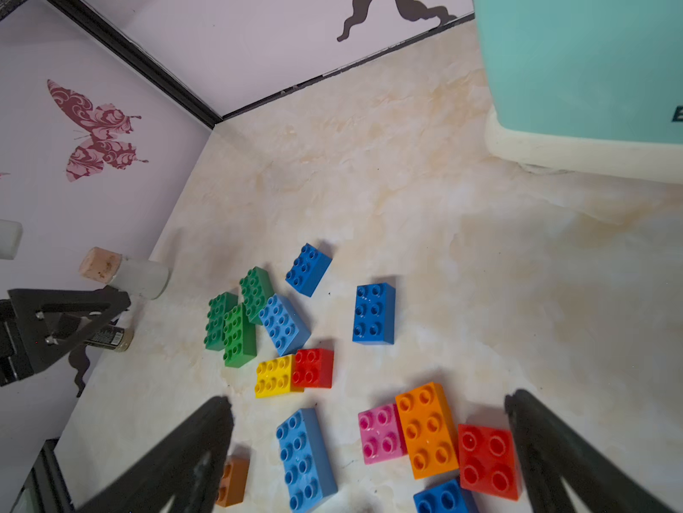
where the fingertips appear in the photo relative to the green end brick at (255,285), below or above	below
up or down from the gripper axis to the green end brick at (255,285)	down
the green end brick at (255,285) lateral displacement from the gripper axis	left by 150 millimeters
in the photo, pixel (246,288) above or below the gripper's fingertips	above
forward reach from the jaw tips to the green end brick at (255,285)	247 millimeters
